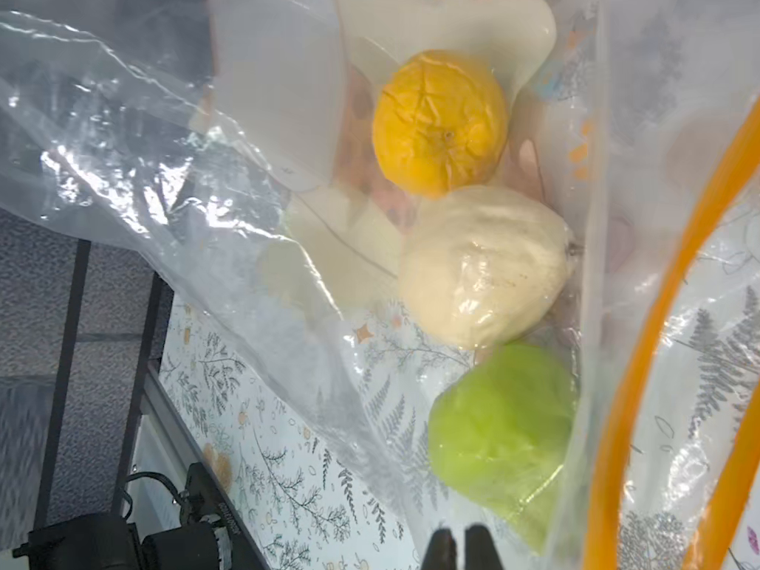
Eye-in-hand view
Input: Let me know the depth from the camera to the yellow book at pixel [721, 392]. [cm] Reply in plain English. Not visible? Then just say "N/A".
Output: N/A
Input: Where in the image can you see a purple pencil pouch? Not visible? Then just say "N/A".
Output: N/A
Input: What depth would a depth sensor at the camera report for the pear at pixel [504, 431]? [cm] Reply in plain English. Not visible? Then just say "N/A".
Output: Along the camera's viewing axis, the pear at pixel [504, 431] is 19.9 cm out.
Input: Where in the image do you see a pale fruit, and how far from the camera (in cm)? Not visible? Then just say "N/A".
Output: [479, 266], 20.9 cm
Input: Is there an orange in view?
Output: yep
